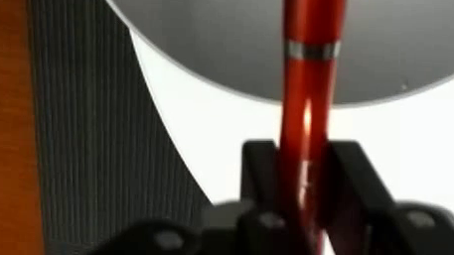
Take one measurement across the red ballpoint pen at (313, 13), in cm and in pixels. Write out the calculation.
Physical size ~ 1.3 cm
Edge pixels: (284, 11), (344, 16)
Size in the image = sqrt((344 - 284)**2 + (16 - 11)**2) = 60 px
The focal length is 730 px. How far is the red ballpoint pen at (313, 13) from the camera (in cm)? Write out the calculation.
Depth = focal length * physical size / size in the image = 730 * 1.3 / 60 = 15.8 cm
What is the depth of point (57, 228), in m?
1.46
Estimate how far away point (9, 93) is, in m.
1.30
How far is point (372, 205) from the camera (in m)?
0.14
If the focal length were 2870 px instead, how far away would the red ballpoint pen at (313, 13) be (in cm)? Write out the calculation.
Depth = focal length * physical size / size in the image = 2870 * 1.3 / 60 = 62.2 cm
